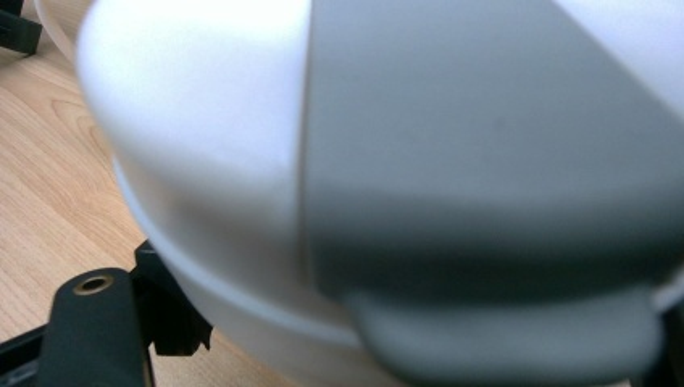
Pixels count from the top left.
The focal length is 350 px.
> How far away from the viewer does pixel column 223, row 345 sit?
Pixel column 223, row 345 lies at roughly 12.7 centimeters from the camera.
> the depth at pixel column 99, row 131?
Pixel column 99, row 131 has a depth from the camera of 20.5 centimeters.
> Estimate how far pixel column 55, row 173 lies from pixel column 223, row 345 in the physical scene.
A straight line from pixel column 223, row 345 to pixel column 55, row 173 would be 13.8 centimeters long.
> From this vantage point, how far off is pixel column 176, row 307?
In this image, the depth of pixel column 176, row 307 is roughly 7.7 centimeters.
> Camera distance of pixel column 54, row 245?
Looking through the camera, pixel column 54, row 245 is about 15.4 centimeters away.
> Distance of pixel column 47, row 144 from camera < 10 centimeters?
no
